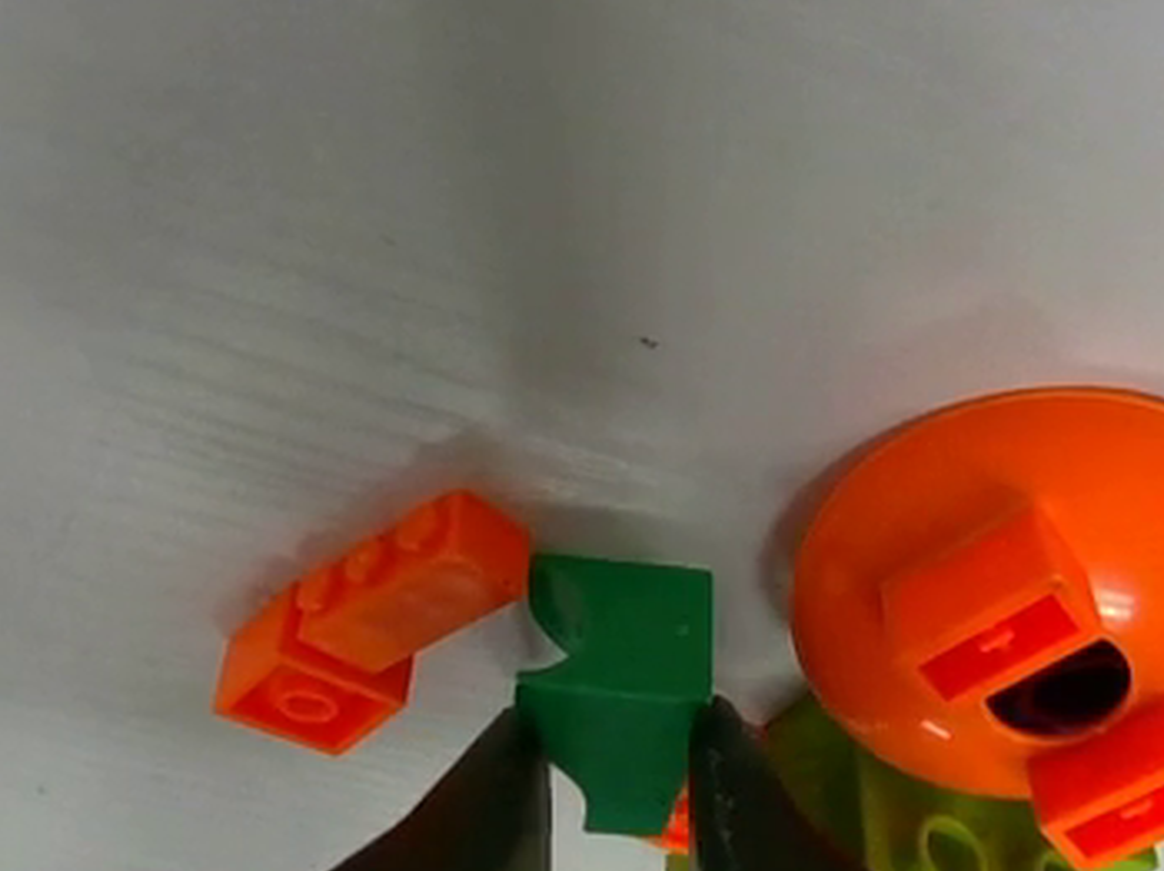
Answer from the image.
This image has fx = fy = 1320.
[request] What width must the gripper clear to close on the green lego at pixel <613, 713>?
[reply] Somewhere near 1.8cm.
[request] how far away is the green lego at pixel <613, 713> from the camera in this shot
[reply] I'd estimate 13.0cm.
